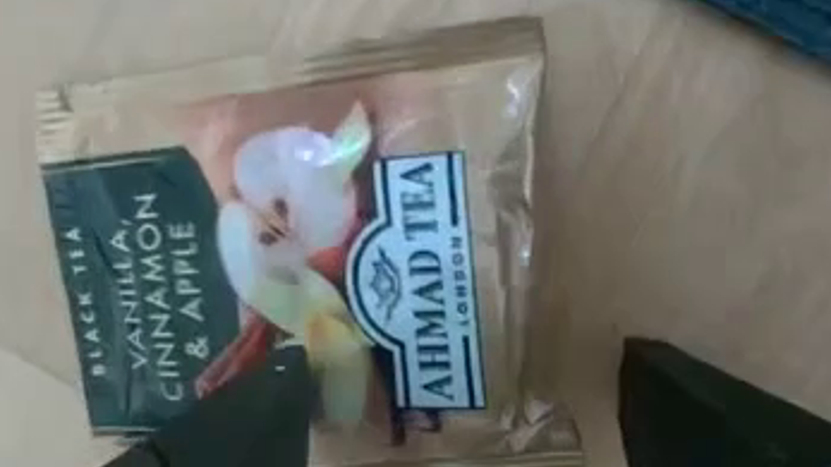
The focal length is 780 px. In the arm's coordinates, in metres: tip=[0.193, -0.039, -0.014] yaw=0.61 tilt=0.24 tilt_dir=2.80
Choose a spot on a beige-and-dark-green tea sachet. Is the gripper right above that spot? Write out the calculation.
Beige-and-dark-green tea sachet: pixel (298, 276)
Spot straight below the gripper: (458, 360)
Error right in the picture ≈ -0.020 m
Error up in the picture ≈ 0.014 m
Picture right, in the arm's axes = (cos(yaw), sin(yaw)) = (cos(0.61), sin(0.61)) = (0.820, 0.573)
Picture up, in the arm's axes = (-sin(yaw), cos(yaw)) = (-0.573, 0.820)
Move = error right * picture right + error up * picture up = -0.020 * (0.820, 0.573) + 0.014 * (-0.573, 0.820) = (-0.024, 0.000) m
Target = tip + move = (0.193, -0.039) + (-0.024, 0.000) = (0.169, -0.039) m
Distance to move = sqrt((-0.024)^2 + 0.000^2) = 0.024 m
Lined up (within 0.02 m)? 0.024 >= 0.02, so no
